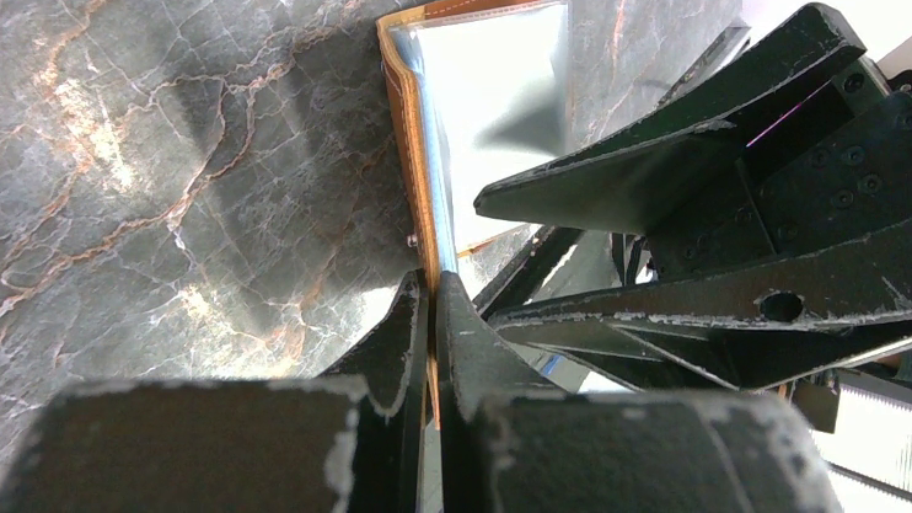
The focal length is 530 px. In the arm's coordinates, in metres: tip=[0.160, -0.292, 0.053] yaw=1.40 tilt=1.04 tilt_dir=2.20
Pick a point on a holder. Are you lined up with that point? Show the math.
Holder: at (489, 58)
Going straight down, the gripper lands at: (326, 255)
Gap right in the image ≈ 0.062 m
Gap up in the image ≈ 0.066 m
Image right, in the arm's axes = (cos(yaw), sin(yaw)) = (cos(1.40), sin(1.40)) = (0.170, 0.985)
Image up, in the arm's axes = (-sin(yaw), cos(yaw)) = (-0.985, 0.170)
Move = gap right · image right + gap up · image up = 0.062 · (0.170, 0.985) + 0.066 · (-0.985, 0.170) = (-0.054, 0.072) m
Goal = tip + move = (0.160, -0.292) + (-0.054, 0.072) = (0.106, -0.220) m
Length of the move = √((-0.054)² + 0.072²) = 0.090 m
Lined up (within 0.02 m)? 0.090 ≥ 0.02, so no
